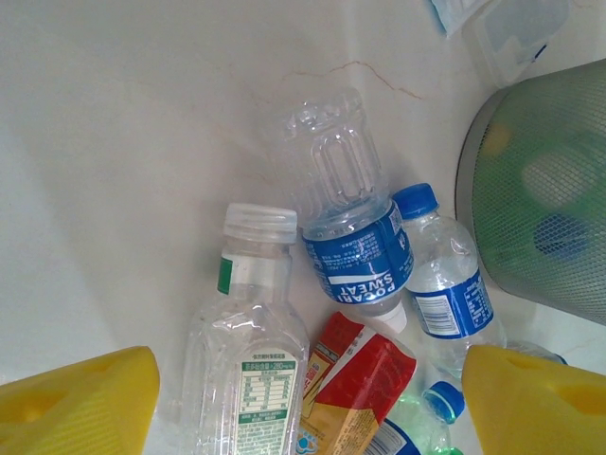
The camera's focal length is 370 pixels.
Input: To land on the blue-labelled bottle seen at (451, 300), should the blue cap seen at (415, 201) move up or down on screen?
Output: Down
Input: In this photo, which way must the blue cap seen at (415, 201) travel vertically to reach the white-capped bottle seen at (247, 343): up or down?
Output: Down
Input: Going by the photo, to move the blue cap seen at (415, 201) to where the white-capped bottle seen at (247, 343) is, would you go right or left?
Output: Left
